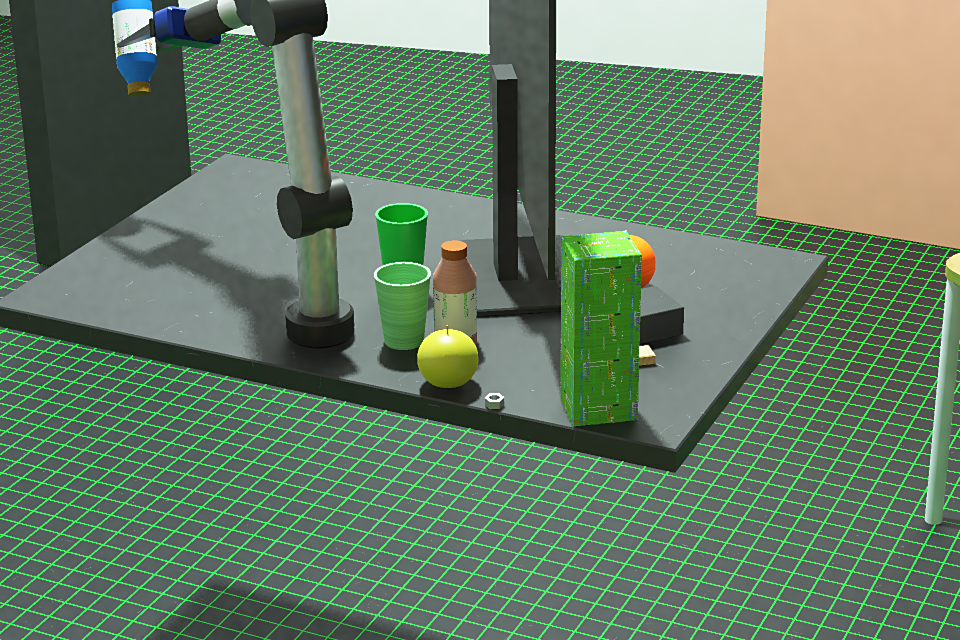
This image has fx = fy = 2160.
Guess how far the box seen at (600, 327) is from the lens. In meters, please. 2.37
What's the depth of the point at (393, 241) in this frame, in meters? 2.70
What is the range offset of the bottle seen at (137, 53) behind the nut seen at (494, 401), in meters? 0.43
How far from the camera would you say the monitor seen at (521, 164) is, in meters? 2.65
